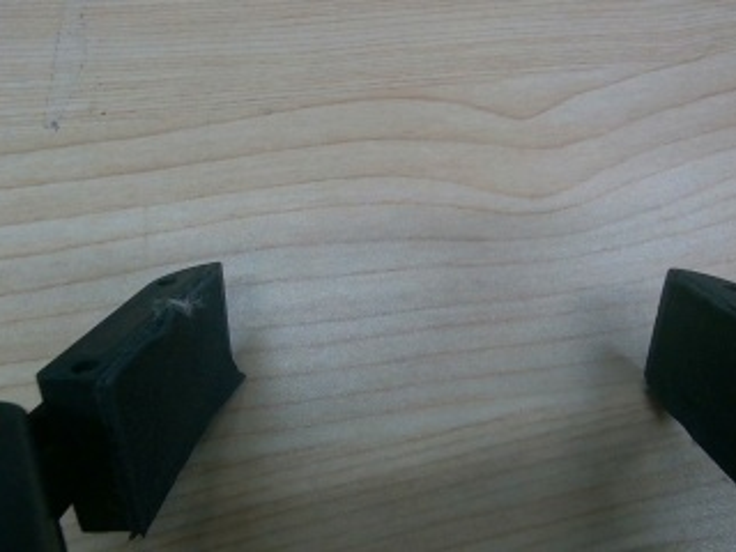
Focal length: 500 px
Comparing the spot at pixel 152,449 with the spot at pixel 691,256, the nearer to the camera is the spot at pixel 152,449.
From the lens, the spot at pixel 387,477 is about 9.0 cm away.
Out of the spot at pixel 286,307 and the spot at pixel 194,141, the one further from the camera is the spot at pixel 194,141.
Relative to the camera, the spot at pixel 106,357 sits at a depth of 6.4 cm.
Measured in 3D, the distance from the spot at pixel 194,141 to the spot at pixel 691,256 is 12.2 cm.
